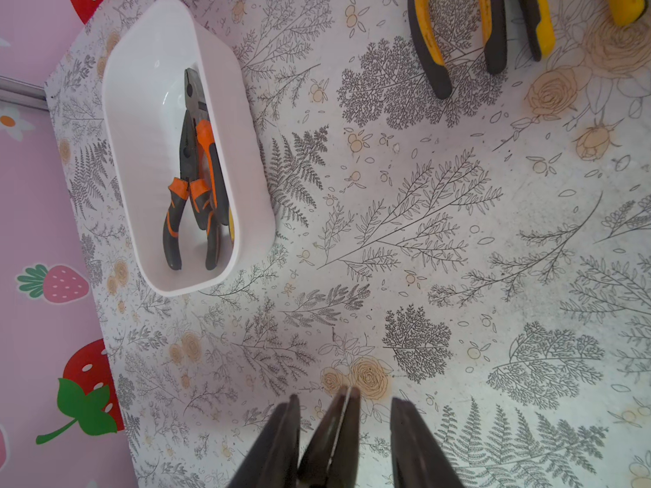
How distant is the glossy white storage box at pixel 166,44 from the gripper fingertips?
388 mm
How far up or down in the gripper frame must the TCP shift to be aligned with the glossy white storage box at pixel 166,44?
137 mm up
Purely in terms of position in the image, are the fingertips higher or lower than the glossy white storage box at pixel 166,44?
lower
